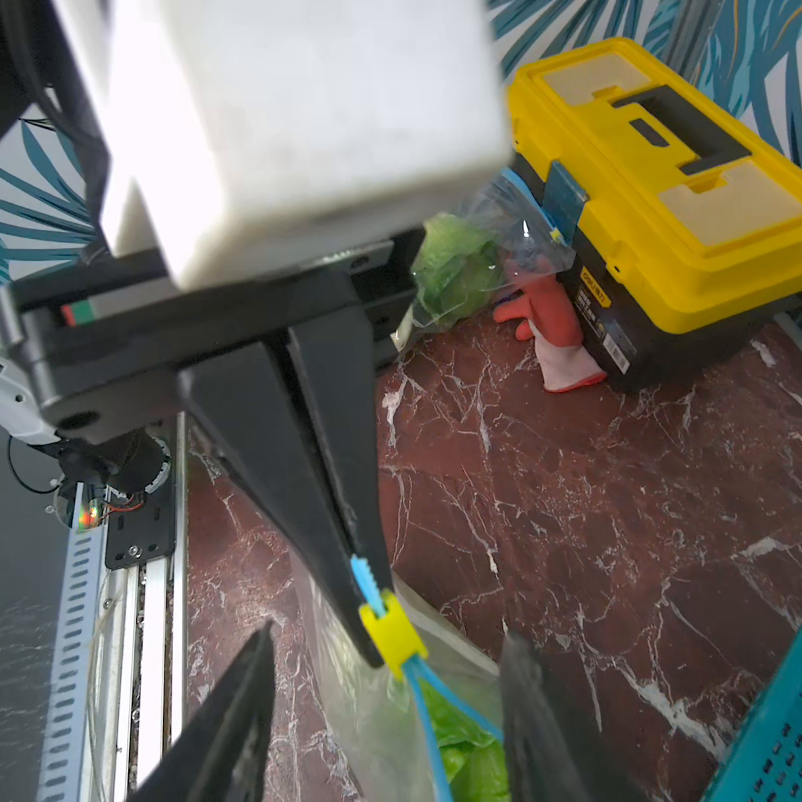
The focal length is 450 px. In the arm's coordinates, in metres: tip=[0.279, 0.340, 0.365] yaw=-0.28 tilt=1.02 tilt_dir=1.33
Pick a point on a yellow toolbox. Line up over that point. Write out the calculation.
Yellow toolbox: at (704, 229)
Spot straight below the gripper: (388, 654)
Error right in the picture ≈ 0.251 m
Error up in the picture ≈ 0.299 m
Picture right, in the arm's axes = (cos(yaw), sin(yaw)) = (cos(-0.28), sin(-0.28)) = (0.961, -0.276)
Picture up, in the arm's axes = (-sin(yaw), cos(yaw)) = (0.276, 0.961)
Move = error right * picture right + error up * picture up = 0.251 * (0.961, -0.276) + 0.299 * (0.276, 0.961) = (0.324, 0.218) m
Goal = tip + move = (0.279, 0.340) + (0.324, 0.218) = (0.603, 0.558) m
Length of the move = sqrt(0.324^2 + 0.218^2) = 0.391 m
Already lined up (within 0.02 m)? 0.391 >= 0.02, so no
